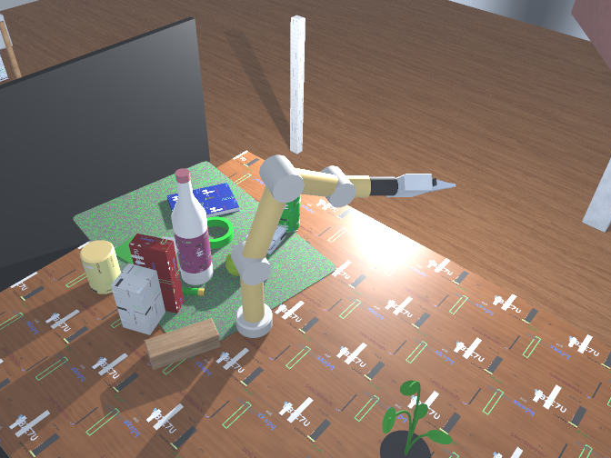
Between the can at (100,265) and the point at (528,280), the one that comes first in depth is the can at (100,265).
Looking through the camera, the bottle at (191,233) is about 1.2 m away.
The depth at the point at (394,255) is 1.4 m.
